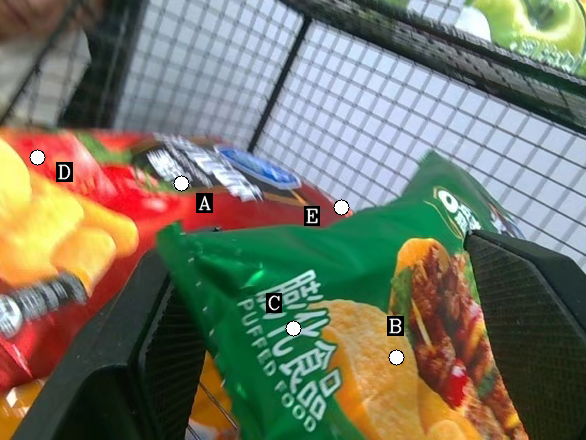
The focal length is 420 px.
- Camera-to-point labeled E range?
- 0.262 meters
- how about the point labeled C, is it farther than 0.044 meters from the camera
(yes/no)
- yes
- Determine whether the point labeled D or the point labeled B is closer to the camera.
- the point labeled B
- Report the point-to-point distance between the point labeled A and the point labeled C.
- 0.138 meters
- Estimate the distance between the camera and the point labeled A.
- 0.191 meters
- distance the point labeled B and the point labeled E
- 0.185 meters
